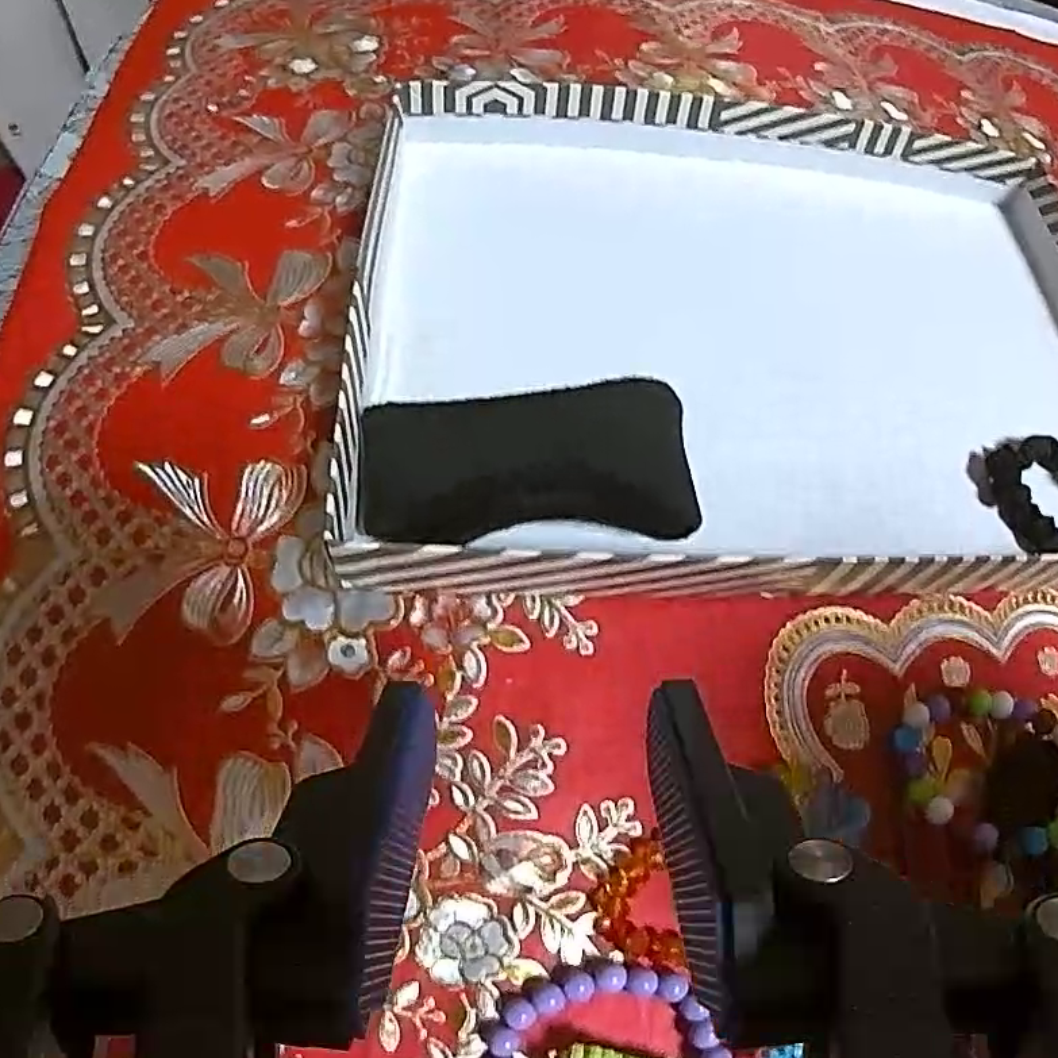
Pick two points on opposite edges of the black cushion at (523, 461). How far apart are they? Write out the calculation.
True size: about 11.3 cm
Opposite edges: (336, 453), (691, 469)
Size in the image = sqrt((691 - 336)^2 + (469 - 453)^2) = 355 px
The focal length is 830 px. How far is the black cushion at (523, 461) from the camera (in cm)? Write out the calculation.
Depth = focal length * true size / size in the image = 830 * 11.3 / 355 = 26.4 cm
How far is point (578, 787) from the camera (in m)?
0.240
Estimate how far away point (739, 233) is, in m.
0.353
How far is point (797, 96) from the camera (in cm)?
42.2
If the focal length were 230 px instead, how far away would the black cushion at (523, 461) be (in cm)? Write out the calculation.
Depth = focal length * true size / size in the image = 230 * 11.3 / 355 = 7.3 cm
